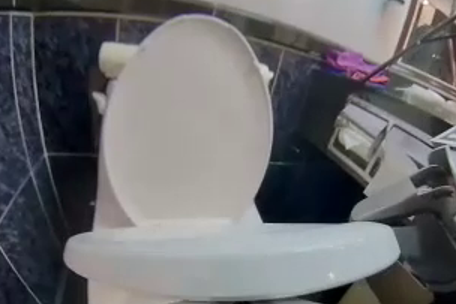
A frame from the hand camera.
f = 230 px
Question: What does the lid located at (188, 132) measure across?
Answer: 0.341 meters

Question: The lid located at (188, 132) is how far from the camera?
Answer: 0.454 meters

